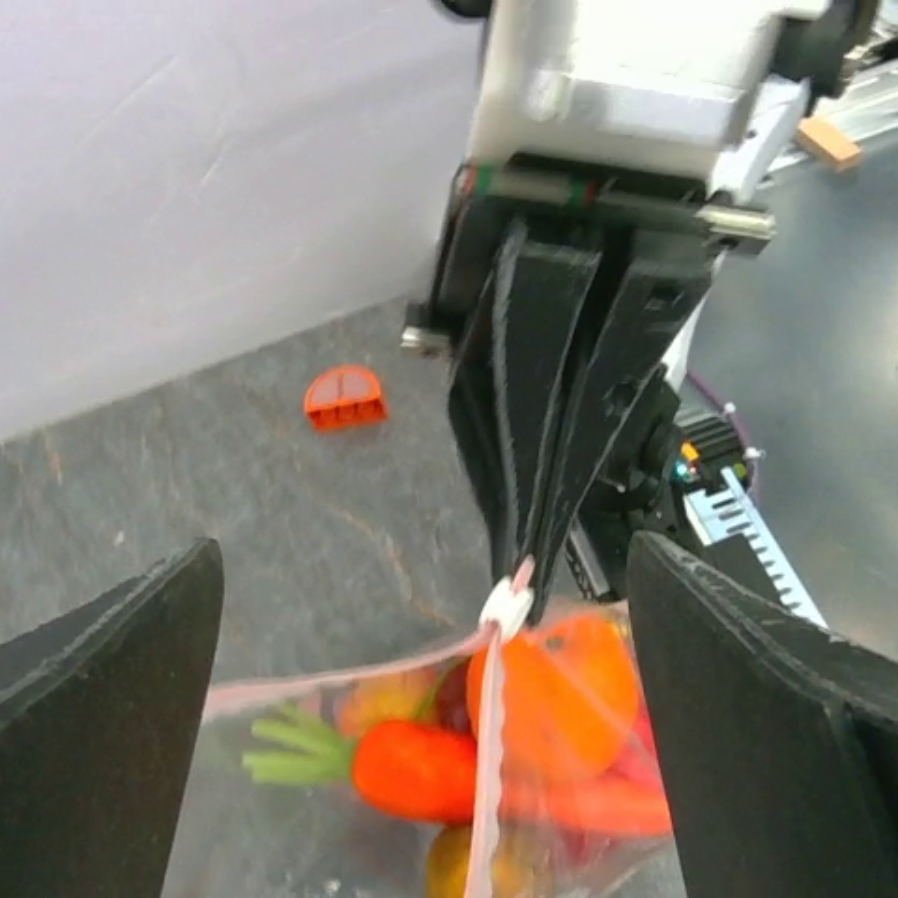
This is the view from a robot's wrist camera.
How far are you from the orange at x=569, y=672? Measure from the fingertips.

about 19.6 cm

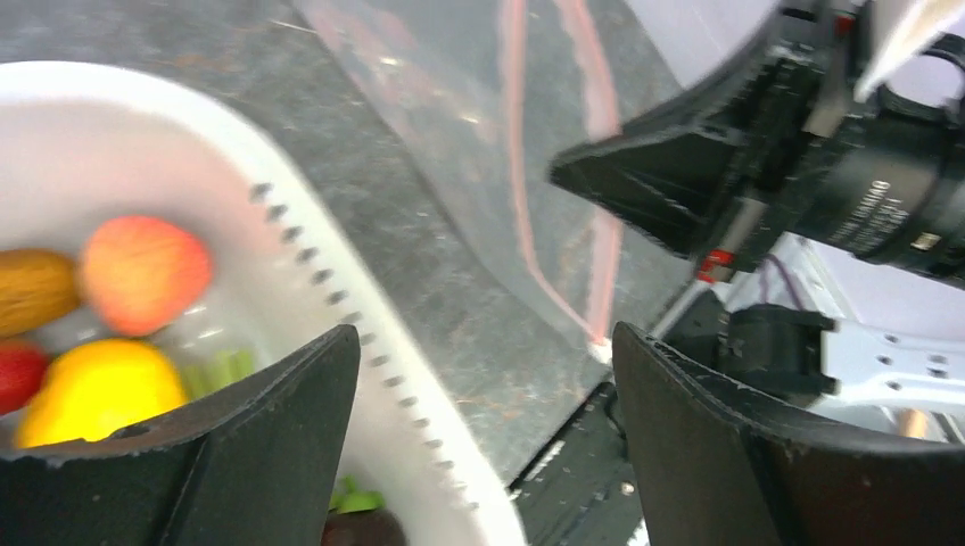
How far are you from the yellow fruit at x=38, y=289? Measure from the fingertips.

about 25.2 cm

